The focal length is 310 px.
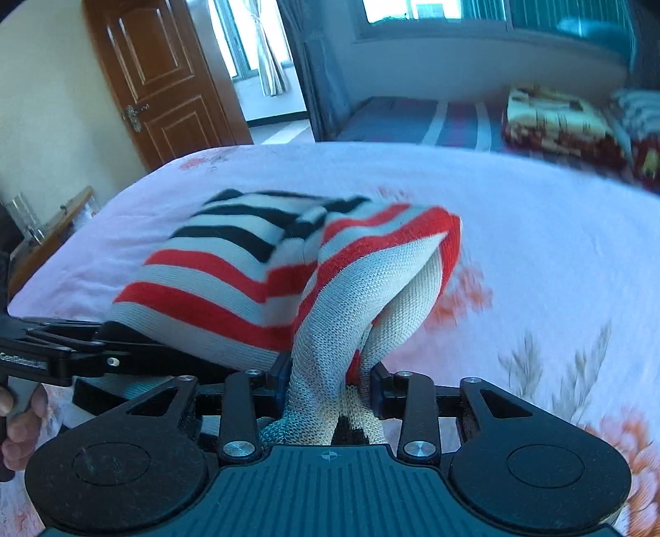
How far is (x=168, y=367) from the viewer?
0.400ft

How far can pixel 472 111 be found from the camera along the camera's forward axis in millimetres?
1177

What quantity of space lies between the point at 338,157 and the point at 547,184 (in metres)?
0.23

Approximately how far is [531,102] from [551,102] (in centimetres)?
10.2

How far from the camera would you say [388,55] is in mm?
1309

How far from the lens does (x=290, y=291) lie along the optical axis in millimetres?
188

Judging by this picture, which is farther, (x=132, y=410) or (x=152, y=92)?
(x=152, y=92)

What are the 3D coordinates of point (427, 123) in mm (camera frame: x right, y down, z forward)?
(409, -686, 1128)

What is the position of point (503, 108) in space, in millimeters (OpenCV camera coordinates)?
(855, -880, 1164)

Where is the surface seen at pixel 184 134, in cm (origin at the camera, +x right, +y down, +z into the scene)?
(-100.2, -102.7, 173.9)

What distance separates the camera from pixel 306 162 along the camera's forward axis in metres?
0.34

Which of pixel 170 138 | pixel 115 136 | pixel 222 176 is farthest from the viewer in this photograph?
pixel 170 138

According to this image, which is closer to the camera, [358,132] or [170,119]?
[358,132]

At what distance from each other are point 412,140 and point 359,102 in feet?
2.50

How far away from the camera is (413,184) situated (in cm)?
25.8

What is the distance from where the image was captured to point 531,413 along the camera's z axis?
0.06 m

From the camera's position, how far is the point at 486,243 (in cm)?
19.1

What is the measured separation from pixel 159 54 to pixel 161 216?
1976 millimetres

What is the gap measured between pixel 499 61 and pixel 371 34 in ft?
2.33

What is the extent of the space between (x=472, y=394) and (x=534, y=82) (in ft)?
5.80

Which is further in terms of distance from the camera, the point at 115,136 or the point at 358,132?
the point at 115,136

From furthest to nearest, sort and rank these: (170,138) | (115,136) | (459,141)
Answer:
(170,138) > (115,136) > (459,141)

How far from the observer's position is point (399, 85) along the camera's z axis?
1.41 metres
